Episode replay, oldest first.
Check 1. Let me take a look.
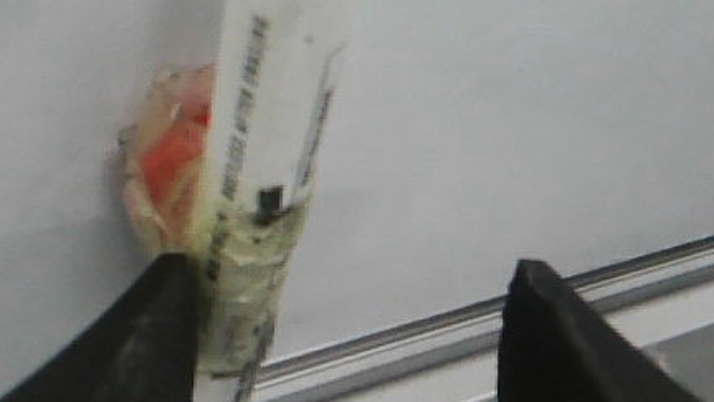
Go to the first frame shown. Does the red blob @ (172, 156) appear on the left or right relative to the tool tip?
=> Left.
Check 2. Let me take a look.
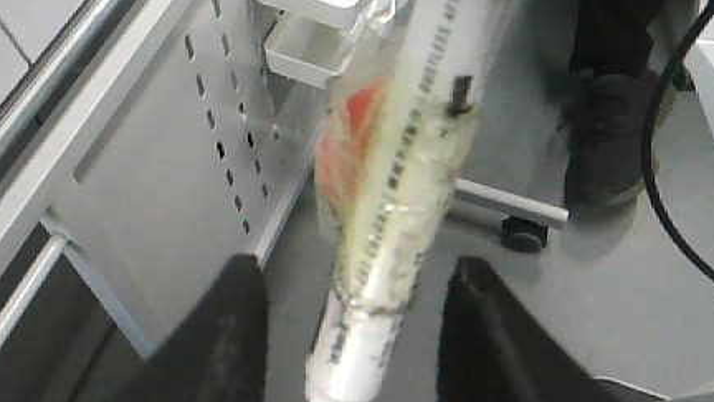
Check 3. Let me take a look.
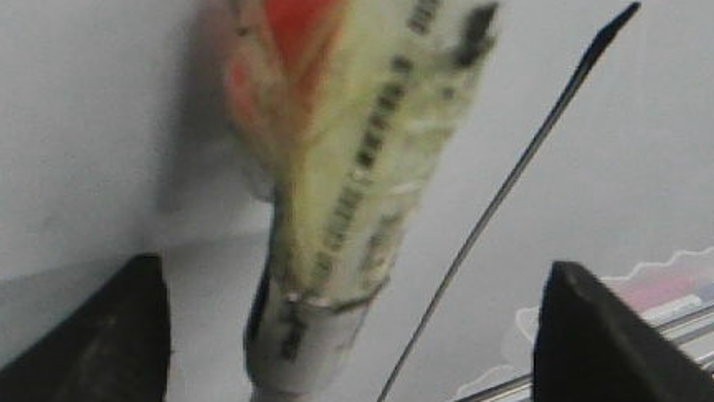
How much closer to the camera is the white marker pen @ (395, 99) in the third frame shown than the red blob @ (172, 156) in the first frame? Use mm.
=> 36mm.
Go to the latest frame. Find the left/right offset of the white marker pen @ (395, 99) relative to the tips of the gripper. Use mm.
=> Right 4mm.
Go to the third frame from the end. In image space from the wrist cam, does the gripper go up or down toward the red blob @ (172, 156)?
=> Up.
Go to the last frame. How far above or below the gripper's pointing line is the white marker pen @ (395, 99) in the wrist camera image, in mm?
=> Up 40mm.
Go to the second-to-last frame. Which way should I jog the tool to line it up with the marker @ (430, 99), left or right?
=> Right.
